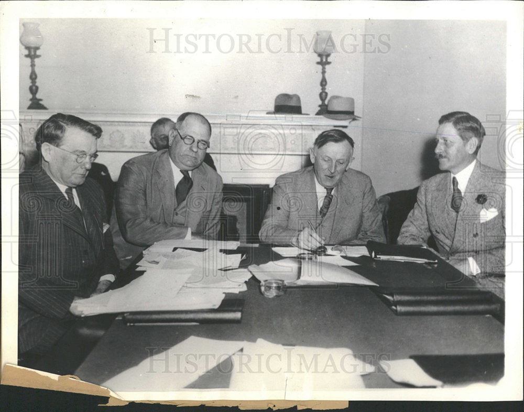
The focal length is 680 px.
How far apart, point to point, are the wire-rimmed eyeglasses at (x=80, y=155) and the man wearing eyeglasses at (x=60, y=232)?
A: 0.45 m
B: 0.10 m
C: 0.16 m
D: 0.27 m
D
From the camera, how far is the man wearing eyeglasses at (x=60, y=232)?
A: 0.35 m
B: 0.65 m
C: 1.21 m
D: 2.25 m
D
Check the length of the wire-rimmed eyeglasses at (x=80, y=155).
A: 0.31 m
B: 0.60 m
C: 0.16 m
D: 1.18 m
C
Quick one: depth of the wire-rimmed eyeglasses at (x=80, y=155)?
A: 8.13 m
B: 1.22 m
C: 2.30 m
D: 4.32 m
C
